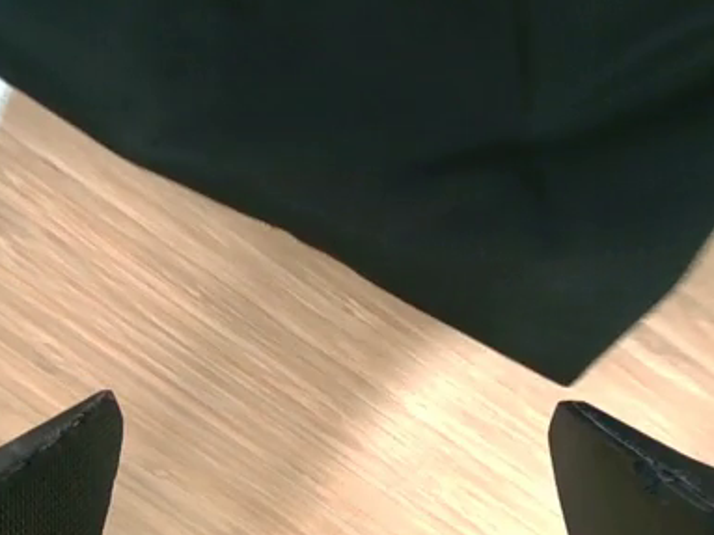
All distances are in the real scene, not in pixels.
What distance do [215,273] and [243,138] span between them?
0.050 meters

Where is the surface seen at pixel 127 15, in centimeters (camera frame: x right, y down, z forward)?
(-7.6, -8.3, 24.9)

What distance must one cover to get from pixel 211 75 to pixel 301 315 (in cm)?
8.8

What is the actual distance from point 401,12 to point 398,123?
0.034 metres

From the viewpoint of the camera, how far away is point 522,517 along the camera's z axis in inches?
10.69

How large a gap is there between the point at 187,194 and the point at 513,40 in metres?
0.122

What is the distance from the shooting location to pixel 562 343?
253 mm

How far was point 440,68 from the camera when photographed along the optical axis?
237 mm

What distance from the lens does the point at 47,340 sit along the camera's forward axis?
0.283 m

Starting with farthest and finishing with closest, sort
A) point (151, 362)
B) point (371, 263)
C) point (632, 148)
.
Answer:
point (151, 362), point (371, 263), point (632, 148)

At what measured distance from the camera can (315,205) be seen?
0.254 m

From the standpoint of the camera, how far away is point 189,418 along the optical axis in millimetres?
282

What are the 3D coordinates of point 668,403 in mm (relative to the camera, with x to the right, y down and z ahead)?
(110, 48, 254)

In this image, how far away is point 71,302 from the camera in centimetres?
27.8

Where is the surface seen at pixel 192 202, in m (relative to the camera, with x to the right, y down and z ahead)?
(-0.058, -0.023, 0.263)

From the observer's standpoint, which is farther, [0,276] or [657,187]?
[0,276]

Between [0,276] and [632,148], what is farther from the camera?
[0,276]

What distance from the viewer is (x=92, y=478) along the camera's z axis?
13.0cm

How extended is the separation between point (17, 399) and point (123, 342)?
55 millimetres

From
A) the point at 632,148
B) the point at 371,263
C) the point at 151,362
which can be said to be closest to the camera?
the point at 632,148

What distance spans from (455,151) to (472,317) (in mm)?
57

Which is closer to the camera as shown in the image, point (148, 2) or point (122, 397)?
point (148, 2)

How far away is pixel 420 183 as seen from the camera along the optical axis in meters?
0.246
